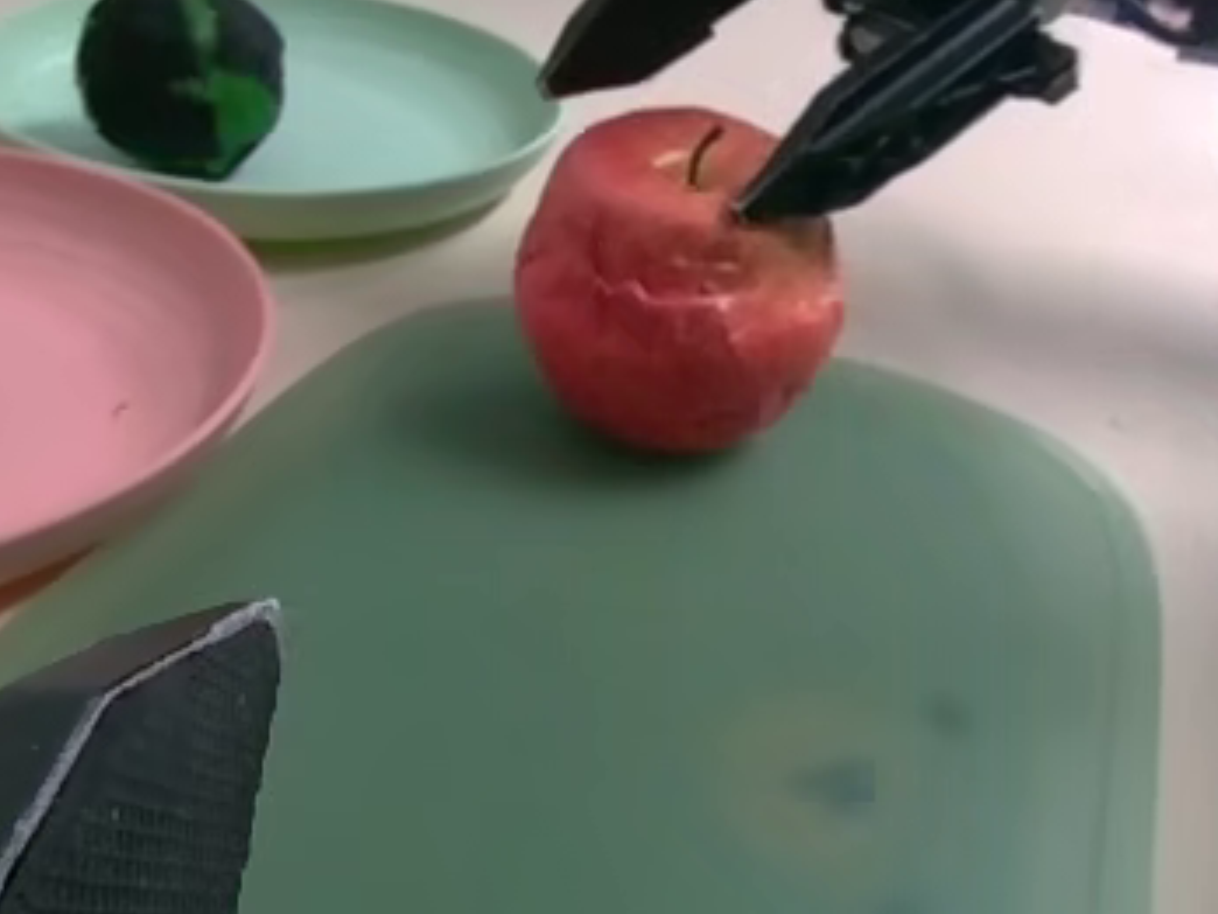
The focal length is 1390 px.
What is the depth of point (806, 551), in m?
0.308
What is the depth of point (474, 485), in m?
0.315
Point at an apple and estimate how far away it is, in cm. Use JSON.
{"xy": [677, 281], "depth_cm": 29.0}
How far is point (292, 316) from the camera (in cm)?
37.1
